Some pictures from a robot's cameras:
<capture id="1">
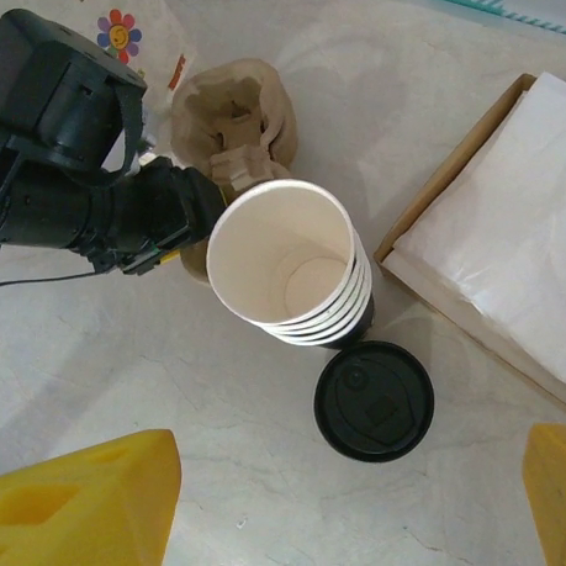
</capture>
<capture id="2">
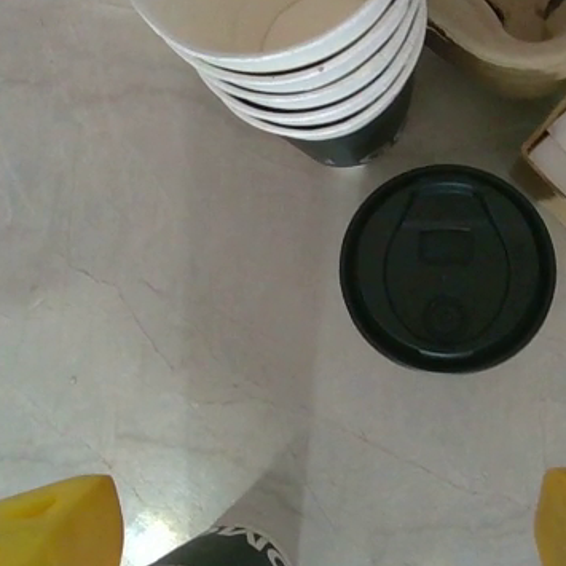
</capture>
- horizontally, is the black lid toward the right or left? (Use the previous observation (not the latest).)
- right
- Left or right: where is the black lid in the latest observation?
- right
